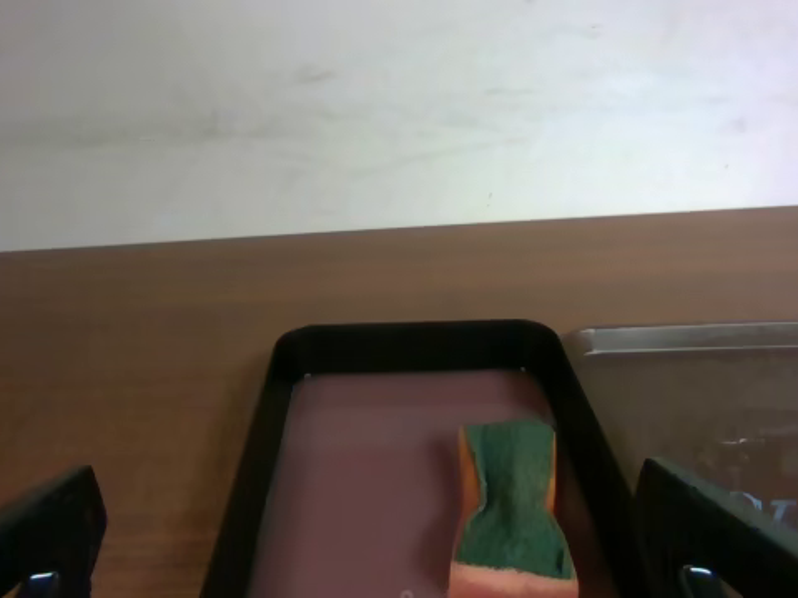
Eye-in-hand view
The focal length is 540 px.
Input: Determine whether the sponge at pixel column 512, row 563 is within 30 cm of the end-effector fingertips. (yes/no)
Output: yes
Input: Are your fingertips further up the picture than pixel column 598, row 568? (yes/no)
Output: yes
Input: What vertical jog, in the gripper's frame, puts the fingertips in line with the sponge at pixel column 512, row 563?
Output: down: 13.4 cm
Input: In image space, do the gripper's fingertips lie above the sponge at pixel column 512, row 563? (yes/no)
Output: yes
